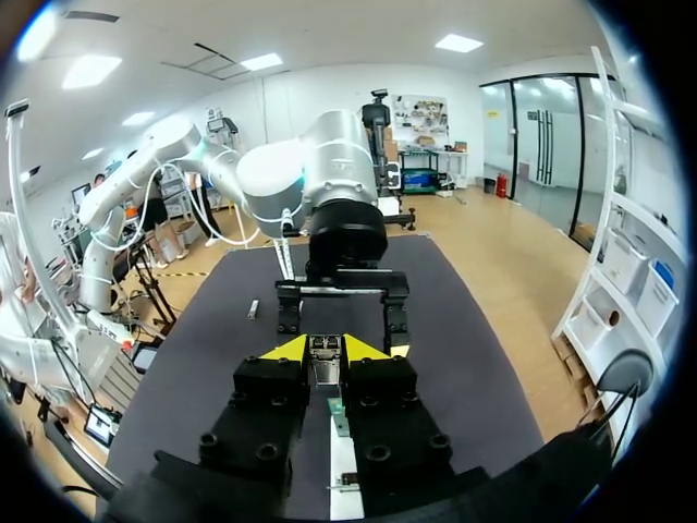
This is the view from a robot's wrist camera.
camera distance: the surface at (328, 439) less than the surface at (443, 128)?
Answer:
Yes
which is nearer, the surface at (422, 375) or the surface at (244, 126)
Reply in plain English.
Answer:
Looking at the surface at (422, 375) and the surface at (244, 126), the camera sits closer to the surface at (422, 375).
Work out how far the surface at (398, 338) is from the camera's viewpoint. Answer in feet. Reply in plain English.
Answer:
The camera is separated from the surface at (398, 338) by 0.7 ft.
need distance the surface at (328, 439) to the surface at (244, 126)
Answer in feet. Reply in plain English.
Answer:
The real-world distance between the surface at (328, 439) and the surface at (244, 126) is approximately 14.3 ft.
